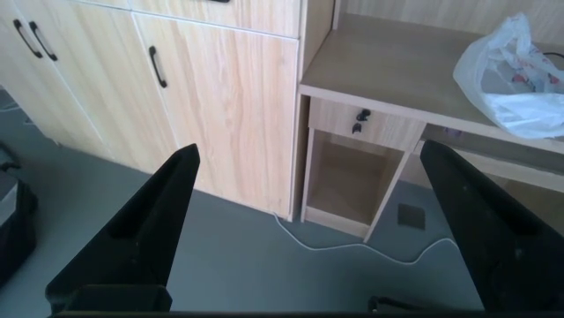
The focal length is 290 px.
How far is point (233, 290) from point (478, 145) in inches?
35.10

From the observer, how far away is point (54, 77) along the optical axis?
3.280ft

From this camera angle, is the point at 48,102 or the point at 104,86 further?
the point at 48,102

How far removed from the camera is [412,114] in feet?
2.204

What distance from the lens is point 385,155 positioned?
1.264 meters

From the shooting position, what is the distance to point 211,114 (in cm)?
87.9

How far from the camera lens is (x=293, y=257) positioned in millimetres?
1114

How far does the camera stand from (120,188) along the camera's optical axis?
4.123 ft

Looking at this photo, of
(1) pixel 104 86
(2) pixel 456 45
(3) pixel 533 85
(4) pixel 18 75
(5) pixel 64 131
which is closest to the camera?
(3) pixel 533 85

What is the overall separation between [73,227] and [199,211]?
0.490 metres

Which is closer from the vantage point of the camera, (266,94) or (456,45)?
(266,94)

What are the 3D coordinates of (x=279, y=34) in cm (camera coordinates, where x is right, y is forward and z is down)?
(-0.2, 64.1, -29.0)

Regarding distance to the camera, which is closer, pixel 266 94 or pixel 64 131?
pixel 266 94

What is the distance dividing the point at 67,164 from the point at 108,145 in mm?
296

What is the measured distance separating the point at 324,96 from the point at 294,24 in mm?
182

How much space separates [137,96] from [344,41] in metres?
0.668

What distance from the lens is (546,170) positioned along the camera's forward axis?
0.685 meters

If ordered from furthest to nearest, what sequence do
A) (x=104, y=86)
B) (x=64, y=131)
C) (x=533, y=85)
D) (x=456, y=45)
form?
1. (x=64, y=131)
2. (x=104, y=86)
3. (x=456, y=45)
4. (x=533, y=85)

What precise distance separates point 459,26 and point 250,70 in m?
0.684

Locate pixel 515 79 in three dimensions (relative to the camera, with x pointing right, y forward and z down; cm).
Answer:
(60.8, 74.3, -22.2)

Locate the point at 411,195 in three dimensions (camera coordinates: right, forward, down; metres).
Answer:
(0.584, 1.282, 0.134)

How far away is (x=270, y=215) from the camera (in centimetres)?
121.8

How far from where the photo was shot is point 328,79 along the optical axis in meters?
0.734
